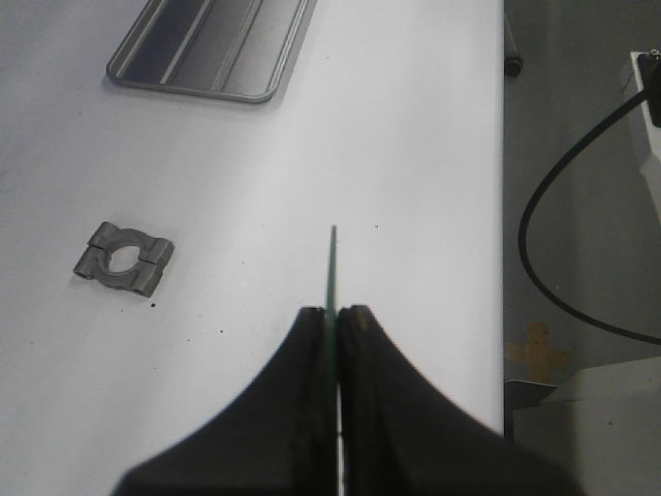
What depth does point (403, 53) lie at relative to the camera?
1.461ft

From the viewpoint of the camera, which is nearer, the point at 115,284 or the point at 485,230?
the point at 115,284

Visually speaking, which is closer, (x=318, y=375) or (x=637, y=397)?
(x=318, y=375)

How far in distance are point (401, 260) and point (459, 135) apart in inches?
4.75

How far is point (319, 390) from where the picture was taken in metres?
0.091

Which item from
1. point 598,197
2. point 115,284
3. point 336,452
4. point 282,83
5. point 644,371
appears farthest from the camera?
point 598,197

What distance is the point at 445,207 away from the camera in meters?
0.355

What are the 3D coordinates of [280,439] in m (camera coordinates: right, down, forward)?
(-0.006, 0.027, 0.065)

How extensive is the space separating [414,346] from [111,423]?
176mm

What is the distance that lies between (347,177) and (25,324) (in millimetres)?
229

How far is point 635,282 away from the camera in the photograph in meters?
1.143

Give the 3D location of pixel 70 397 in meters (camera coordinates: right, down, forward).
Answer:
(-0.148, 0.098, 0.290)

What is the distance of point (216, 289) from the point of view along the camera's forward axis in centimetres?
32.4

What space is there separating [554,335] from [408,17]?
831 millimetres

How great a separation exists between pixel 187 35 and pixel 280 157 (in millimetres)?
169

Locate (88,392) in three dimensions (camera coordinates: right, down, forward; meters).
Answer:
(-0.138, 0.095, 0.291)

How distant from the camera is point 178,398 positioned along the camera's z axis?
288 mm

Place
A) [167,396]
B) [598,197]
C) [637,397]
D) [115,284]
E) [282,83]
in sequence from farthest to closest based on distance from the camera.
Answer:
[598,197] → [637,397] → [282,83] → [115,284] → [167,396]

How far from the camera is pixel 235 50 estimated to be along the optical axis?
44.8 centimetres

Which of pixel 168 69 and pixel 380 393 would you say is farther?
pixel 168 69

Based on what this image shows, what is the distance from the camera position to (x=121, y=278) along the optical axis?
319mm

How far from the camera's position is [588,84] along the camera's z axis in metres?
1.479

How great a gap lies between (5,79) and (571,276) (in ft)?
3.670
